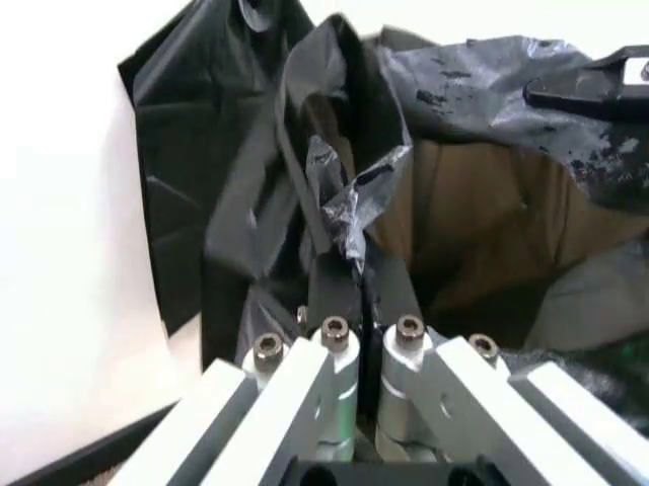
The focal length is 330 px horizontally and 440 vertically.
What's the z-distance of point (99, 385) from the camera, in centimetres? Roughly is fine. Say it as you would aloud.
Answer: Forty-seven centimetres
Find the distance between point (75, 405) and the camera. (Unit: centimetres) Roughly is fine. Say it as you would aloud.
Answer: Forty-six centimetres
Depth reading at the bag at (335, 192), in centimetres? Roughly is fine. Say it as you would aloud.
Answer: Twelve centimetres
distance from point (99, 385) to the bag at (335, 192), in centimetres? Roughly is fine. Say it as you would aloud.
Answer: Fifty-one centimetres
